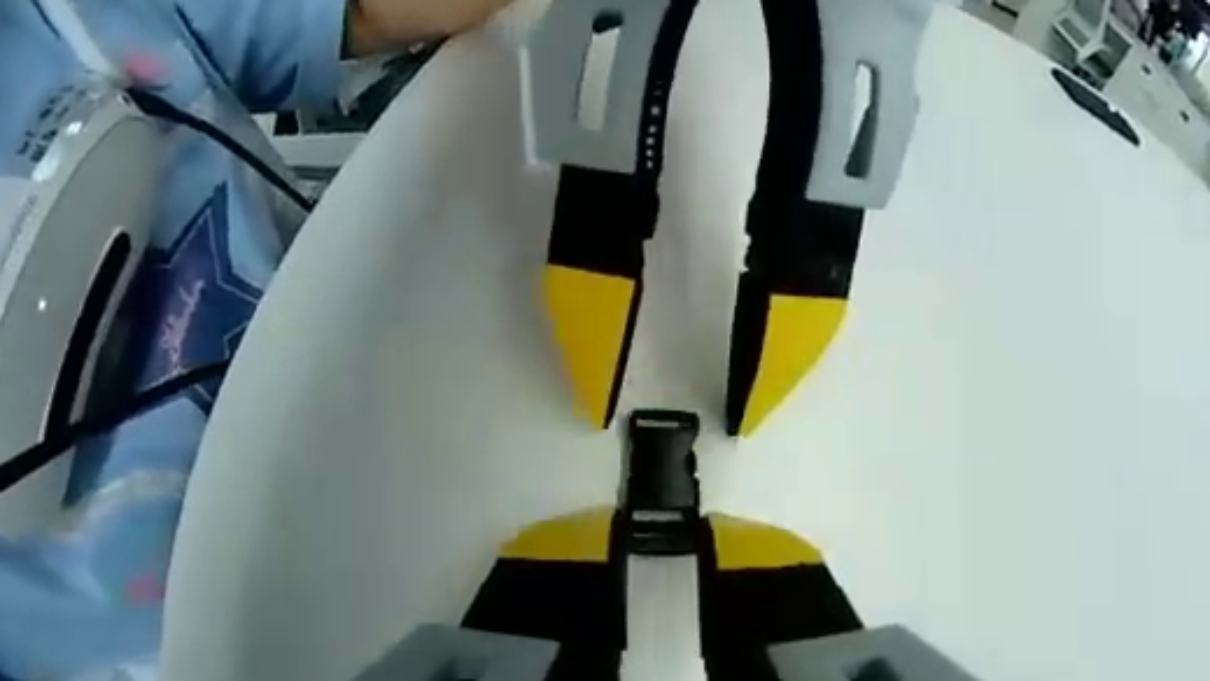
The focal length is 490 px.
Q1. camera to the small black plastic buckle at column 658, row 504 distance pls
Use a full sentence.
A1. From where the picture was taken, the small black plastic buckle at column 658, row 504 is about 11.9 centimetres away.

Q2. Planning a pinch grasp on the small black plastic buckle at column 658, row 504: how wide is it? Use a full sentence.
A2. The physical width of the small black plastic buckle at column 658, row 504 comes out to 1.9 centimetres.

